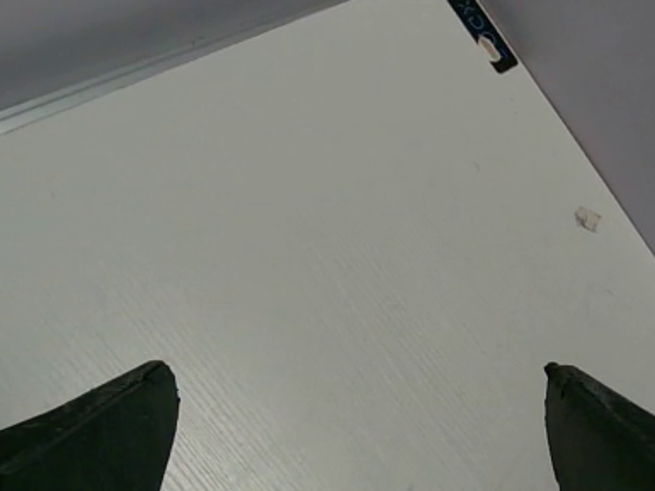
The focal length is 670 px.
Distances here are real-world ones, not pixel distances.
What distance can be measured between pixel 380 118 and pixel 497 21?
190 mm

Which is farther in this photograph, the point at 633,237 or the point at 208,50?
the point at 633,237

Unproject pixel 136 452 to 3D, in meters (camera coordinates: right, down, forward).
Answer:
(-0.036, 0.039, 0.126)

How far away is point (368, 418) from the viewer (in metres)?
0.433

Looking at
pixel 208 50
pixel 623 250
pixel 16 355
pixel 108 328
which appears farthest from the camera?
pixel 623 250

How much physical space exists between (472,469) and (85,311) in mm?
273

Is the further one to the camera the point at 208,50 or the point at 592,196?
the point at 592,196

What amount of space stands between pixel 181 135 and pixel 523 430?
321 mm

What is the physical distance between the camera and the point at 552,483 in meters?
0.473

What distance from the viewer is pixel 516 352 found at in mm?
504

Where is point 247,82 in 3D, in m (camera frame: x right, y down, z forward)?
(-0.056, -0.115, 0.491)

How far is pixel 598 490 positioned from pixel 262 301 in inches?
13.34

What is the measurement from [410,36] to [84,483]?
0.532 meters

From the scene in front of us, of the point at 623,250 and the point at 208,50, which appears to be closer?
the point at 208,50

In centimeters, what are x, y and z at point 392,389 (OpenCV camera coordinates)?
(4.4, 9.9, 44.8)

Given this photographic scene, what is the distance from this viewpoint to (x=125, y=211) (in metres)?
0.419

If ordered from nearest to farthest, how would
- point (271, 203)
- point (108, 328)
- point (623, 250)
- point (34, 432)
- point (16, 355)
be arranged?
point (34, 432) < point (16, 355) < point (108, 328) < point (271, 203) < point (623, 250)

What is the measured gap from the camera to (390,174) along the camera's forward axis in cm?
51.6

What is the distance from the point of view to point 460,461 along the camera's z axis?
0.449m

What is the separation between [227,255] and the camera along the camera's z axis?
436 millimetres

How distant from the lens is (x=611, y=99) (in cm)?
58.4

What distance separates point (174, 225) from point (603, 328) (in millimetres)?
364

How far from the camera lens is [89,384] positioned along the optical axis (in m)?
0.373
